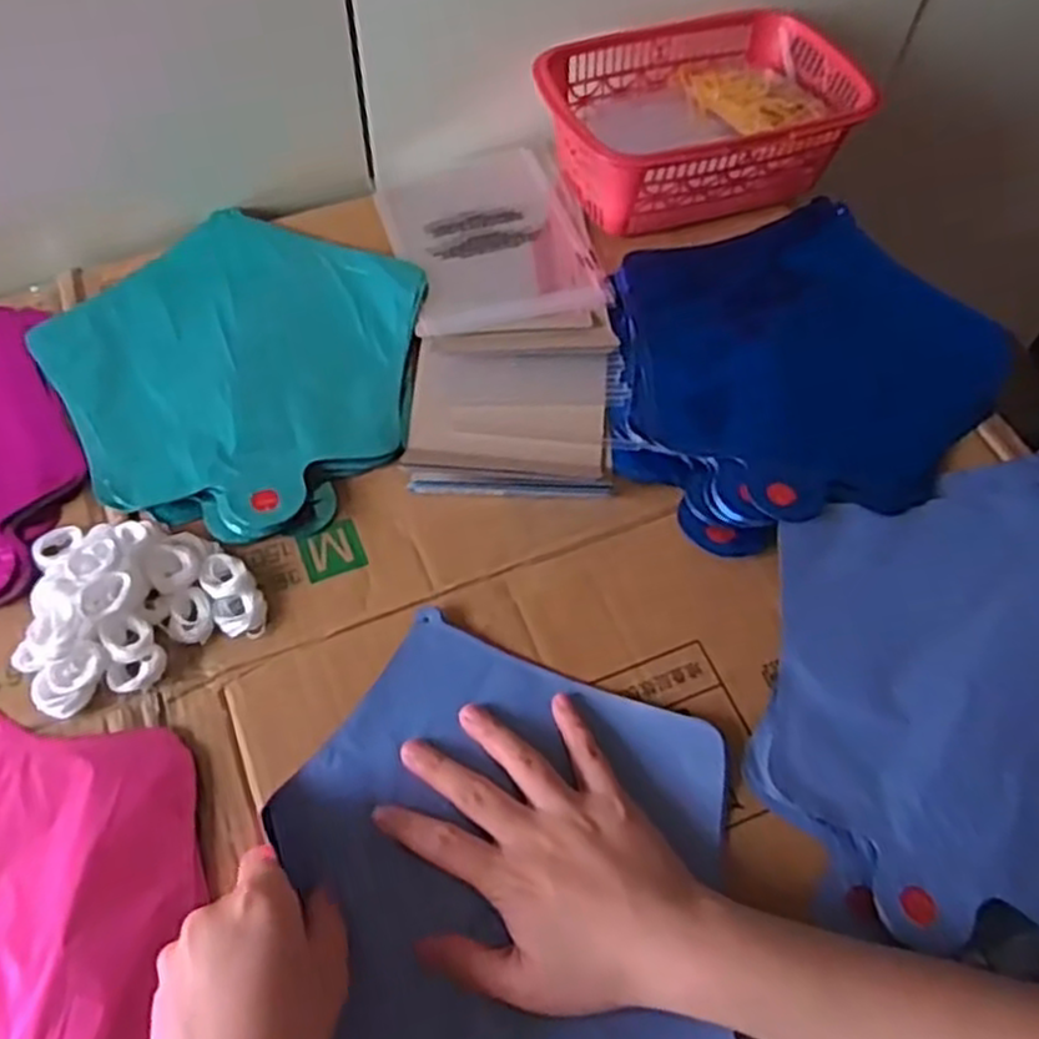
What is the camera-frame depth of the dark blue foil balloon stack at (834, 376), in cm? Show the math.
Opposite edges: (615, 376), (1010, 376)
Physical span across the view: about 25.0 cm
Span in the image = 1010 - 615 = 395 px
Focal length: about 890 px
Distance from the camera = focal length * physical span / span in the image = 890 * 25.0 / 395 = 56.3 cm
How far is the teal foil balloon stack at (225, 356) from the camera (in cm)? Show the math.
Opposite edges: (28, 346), (413, 346)
Physical span across the view: about 24.0 cm
Span in the image = 413 - 28 = 385 px
Distance from the camera = focal length * physical span / span in the image = 890 * 24.0 / 385 = 55.5 cm
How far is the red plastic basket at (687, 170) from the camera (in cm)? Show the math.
Opposite edges: (556, 159), (874, 86)
Physical span across the view: about 23.1 cm
Span in the image = sqrt((874 - 556)^2 + (159 - 86)^2) = 326 px
Distance from the camera = focal length * physical span / span in the image = 890 * 23.1 / 326 = 63.1 cm
